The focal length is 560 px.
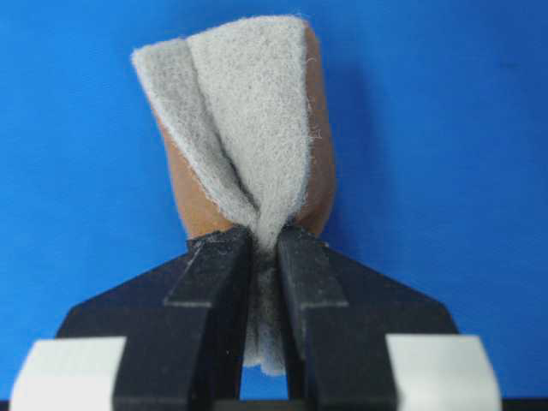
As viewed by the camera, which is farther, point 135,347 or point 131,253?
point 131,253

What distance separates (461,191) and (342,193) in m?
0.044

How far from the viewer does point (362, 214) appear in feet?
0.649

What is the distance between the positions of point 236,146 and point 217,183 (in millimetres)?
13

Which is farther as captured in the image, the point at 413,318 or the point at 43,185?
the point at 43,185

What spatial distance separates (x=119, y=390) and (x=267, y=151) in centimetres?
10.0

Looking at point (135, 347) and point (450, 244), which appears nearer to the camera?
point (135, 347)

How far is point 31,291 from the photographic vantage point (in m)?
0.183

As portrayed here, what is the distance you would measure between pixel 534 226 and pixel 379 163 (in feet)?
0.200

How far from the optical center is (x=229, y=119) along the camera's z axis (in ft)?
0.523

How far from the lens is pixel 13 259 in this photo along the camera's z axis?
18.3 centimetres

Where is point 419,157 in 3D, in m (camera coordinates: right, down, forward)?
(0.055, -0.020, 0.203)

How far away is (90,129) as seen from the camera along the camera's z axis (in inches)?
7.67

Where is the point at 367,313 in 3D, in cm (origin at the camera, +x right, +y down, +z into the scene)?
(1.4, 1.5, 8.1)

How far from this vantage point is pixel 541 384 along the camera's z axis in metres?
0.193

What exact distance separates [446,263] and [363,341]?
0.434 ft

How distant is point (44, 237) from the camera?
7.34 inches

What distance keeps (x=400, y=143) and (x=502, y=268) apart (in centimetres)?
5.7

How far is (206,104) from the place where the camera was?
0.161 meters

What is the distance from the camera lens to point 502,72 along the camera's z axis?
21.1 cm

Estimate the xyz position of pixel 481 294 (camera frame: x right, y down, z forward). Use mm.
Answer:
(74, 28, 196)
